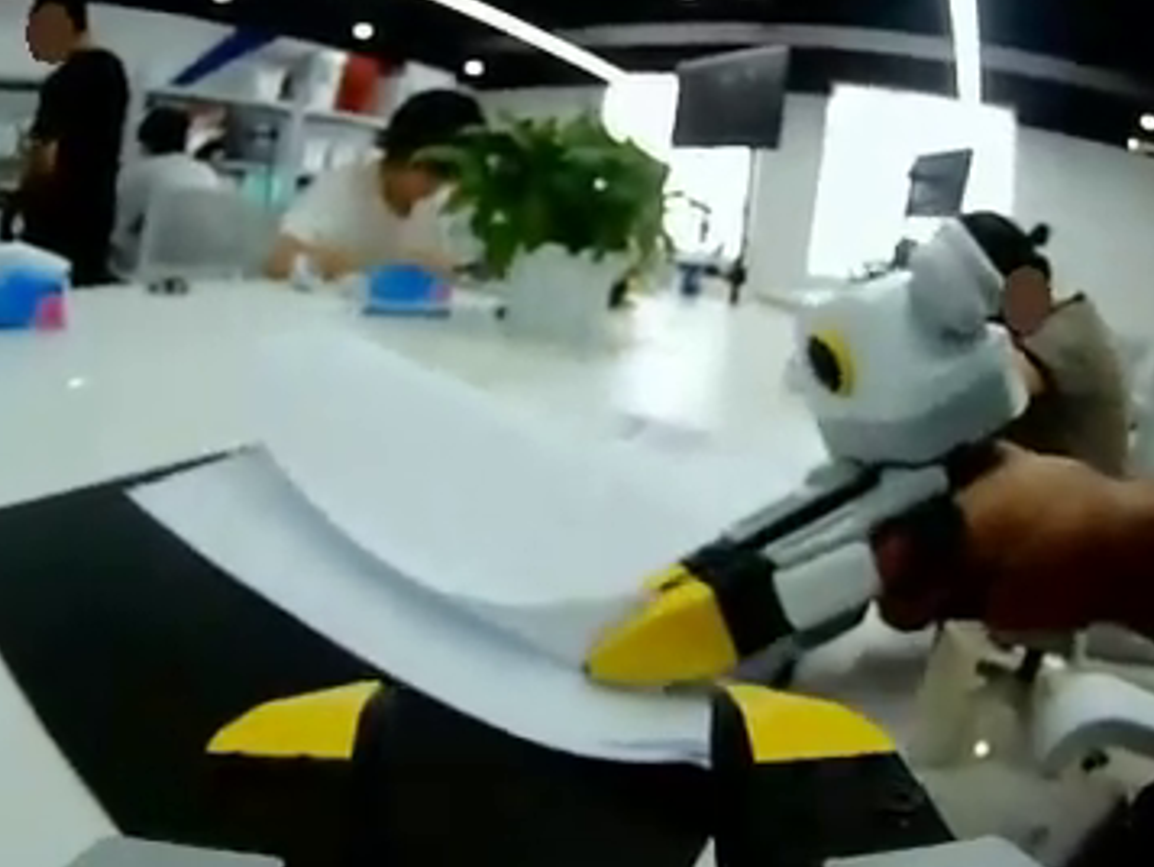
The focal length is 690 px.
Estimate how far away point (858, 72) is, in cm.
469.0
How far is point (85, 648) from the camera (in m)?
0.180
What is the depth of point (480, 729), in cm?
18.7
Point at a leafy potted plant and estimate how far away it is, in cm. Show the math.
Position in the image: (560, 198)
Opposite edges: (483, 258), (664, 165)
Apparent span = √((664 − 483)² + (258 − 165)²) = 203 px
Actual span ≈ 26.0 cm
Depth = focal length × actual span ÷ apparent span = 690 × 26.0 ÷ 203 = 88.4 cm
